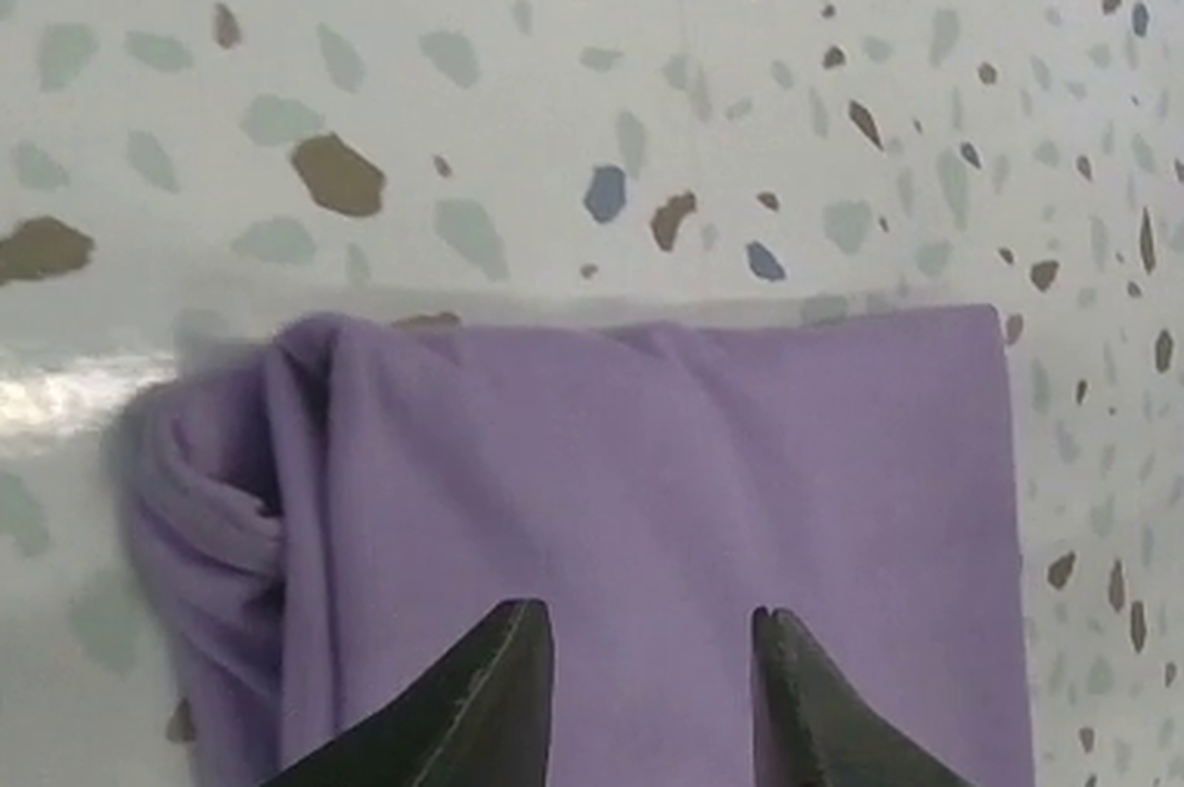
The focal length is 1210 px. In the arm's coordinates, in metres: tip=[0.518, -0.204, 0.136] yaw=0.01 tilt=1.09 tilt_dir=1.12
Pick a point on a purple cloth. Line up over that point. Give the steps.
Purple cloth: at (345, 494)
Where the gripper would land: (319, 591)
Offset right in the picture: about 0.003 m
Offset up in the picture: about 0.017 m
Picture right, in the arm's axes = (cos(yaw), sin(yaw)) = (cos(0.01), sin(0.01)) = (1.000, 0.010)
Picture up, in the arm's axes = (-sin(yaw), cos(yaw)) = (-0.010, 1.000)
Move = offset right * picture right + offset up * picture up = 0.003 * (1.000, 0.010) + 0.017 * (-0.010, 1.000) = (0.003, 0.017) m
Goal = tip + move = (0.518, -0.204) + (0.003, 0.017) = (0.521, -0.187) m
Length of the move = sqrt(0.003^2 + 0.017^2) = 0.017 m
Lined up before moving (within 0.02 m)? 0.017 < 0.02, so yes
